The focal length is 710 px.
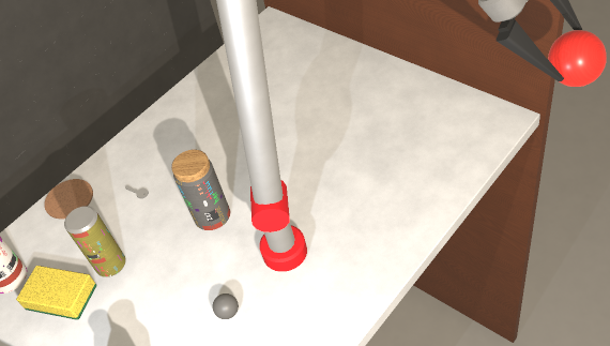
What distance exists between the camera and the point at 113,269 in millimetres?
1180

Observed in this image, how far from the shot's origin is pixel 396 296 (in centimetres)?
108.5

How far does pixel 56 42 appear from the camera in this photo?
1509mm

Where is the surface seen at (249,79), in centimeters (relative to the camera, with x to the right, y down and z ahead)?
(-6.6, -11.1, 85.3)

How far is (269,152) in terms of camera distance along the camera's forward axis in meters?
0.96

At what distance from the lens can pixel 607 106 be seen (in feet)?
7.98

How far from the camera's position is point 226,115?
1.40 metres

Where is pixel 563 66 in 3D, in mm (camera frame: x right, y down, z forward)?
(321, -131, 876)

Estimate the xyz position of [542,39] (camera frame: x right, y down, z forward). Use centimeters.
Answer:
(38.8, -21.9, 115.7)

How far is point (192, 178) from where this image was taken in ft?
3.66

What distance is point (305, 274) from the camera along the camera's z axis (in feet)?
3.72

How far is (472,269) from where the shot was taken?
5.937 ft
